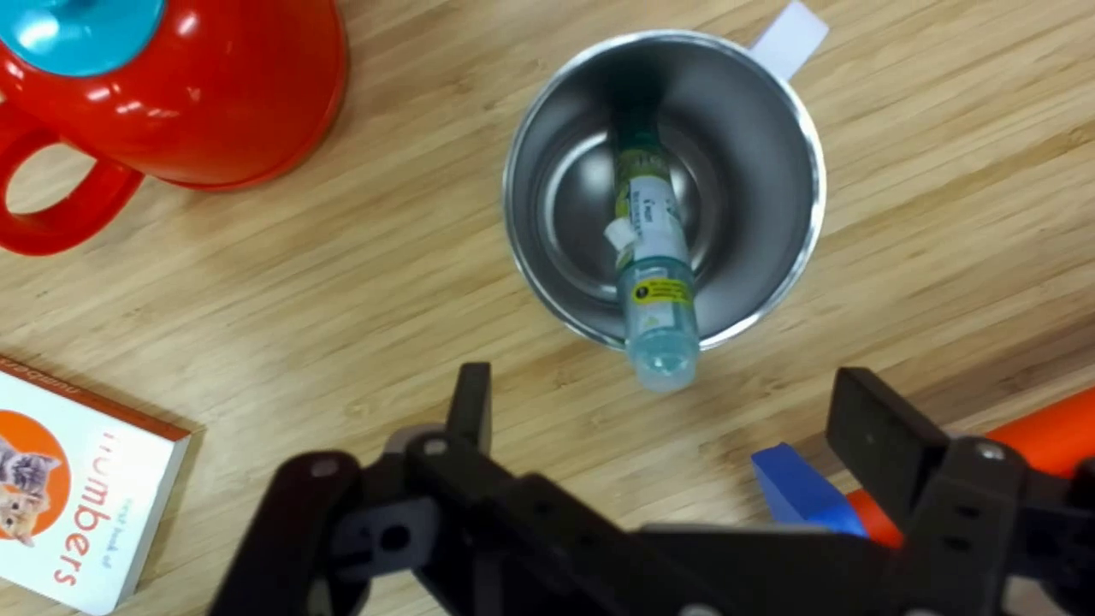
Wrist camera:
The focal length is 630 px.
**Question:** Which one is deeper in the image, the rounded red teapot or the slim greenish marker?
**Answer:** the rounded red teapot

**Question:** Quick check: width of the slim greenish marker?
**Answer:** 0.020 metres

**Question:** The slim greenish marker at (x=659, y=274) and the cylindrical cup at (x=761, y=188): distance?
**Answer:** 0.065 metres

